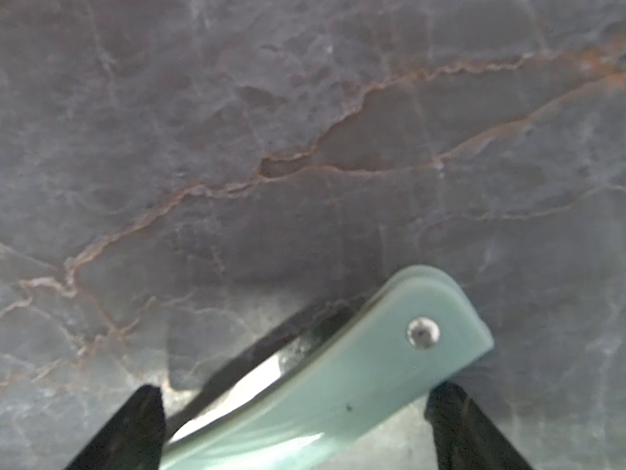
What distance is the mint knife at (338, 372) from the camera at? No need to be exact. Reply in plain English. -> I'd say 4 inches.
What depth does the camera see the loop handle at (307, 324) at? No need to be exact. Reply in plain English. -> I don't see the loop handle anywhere in the frame.
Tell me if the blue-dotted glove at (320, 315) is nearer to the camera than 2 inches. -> This image doesn't seem to have a blue-dotted glove in it.
